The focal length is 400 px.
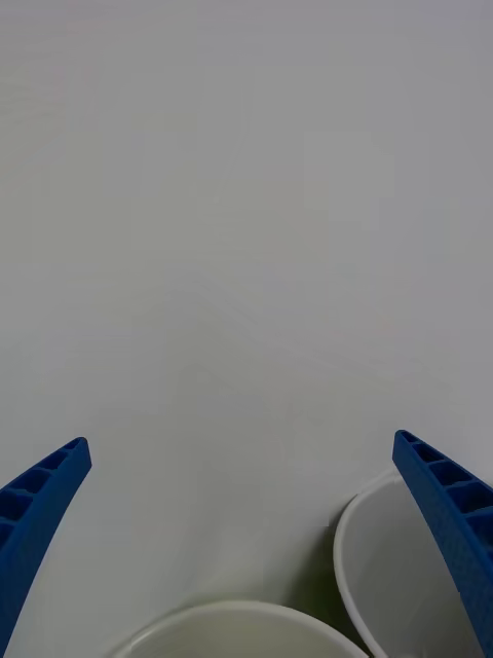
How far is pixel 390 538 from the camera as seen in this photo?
367mm

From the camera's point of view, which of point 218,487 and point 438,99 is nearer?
point 218,487

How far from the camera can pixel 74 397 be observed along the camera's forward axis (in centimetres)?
20.4

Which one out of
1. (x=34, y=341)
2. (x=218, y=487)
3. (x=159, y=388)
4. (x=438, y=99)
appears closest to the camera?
(x=34, y=341)

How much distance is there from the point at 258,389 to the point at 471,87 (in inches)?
11.92

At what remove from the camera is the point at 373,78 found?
0.28 metres

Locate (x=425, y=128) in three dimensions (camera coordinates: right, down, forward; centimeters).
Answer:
(13.8, -15.5, 30.6)

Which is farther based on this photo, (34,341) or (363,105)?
(363,105)

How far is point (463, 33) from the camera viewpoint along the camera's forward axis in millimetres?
313

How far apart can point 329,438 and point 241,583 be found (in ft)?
0.41

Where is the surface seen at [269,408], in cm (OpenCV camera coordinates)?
(1.7, 5.2, 27.3)

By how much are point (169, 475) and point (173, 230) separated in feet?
0.47

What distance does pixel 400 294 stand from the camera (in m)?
0.33

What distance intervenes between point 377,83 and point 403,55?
0.106ft

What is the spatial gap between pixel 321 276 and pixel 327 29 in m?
0.16

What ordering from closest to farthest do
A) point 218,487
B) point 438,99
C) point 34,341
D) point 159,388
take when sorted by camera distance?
point 34,341 → point 159,388 → point 218,487 → point 438,99

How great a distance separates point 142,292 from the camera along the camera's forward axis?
0.711 ft

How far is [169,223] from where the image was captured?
0.724ft

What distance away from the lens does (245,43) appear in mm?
238

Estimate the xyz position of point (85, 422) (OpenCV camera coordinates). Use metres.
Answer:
(-0.082, 0.047, 0.208)

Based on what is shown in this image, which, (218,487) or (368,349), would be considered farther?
(368,349)

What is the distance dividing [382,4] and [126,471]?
1.134 feet

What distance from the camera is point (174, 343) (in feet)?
0.75
